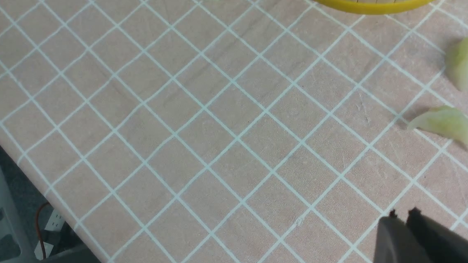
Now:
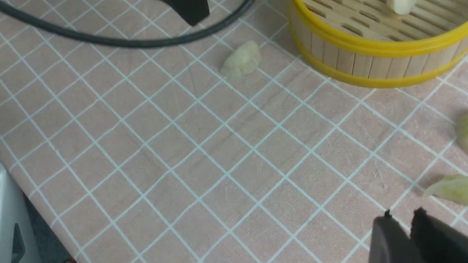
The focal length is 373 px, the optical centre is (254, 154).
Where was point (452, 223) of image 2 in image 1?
[435, 156]
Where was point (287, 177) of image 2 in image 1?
[268, 110]
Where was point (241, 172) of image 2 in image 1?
[219, 105]
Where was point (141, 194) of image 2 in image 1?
[112, 128]
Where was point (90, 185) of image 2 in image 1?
[57, 119]
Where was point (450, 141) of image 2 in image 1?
[439, 72]
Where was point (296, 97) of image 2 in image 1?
[279, 24]
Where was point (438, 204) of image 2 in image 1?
[422, 137]
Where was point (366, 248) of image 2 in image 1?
[346, 183]
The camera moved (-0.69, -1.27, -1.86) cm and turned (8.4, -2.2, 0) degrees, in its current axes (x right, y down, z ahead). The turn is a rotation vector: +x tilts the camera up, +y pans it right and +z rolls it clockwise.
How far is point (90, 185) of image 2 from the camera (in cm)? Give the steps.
Same point in image 1: (57, 119)
Lens distortion: small
Corrected for the turn = (57, 119) rotated by (-8.4, 2.2, 0) degrees = (76, 174)
Disparity in x = 76 - 90 = -14 px
Pixels from centre = 76 - 254 = -178 px
Depth = (focal length * move right - pixels from centre * move ahead) / disparity = (373 * (-0.69) - (-178) * (-1.86)) / (-14) = (-257.37 - 331.08) / (-14) = -588.45 / (-14) = 42.0 cm
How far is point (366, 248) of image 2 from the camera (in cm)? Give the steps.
Same point in image 1: (346, 183)
Lens distortion: small
Corrected for the turn = (346, 183) rotated by (-8.4, 2.2, 0) degrees = (364, 240)
Disparity in y = 240 - 248 = -8 px, too small to triangulate
Depth ~ 35.0 cm
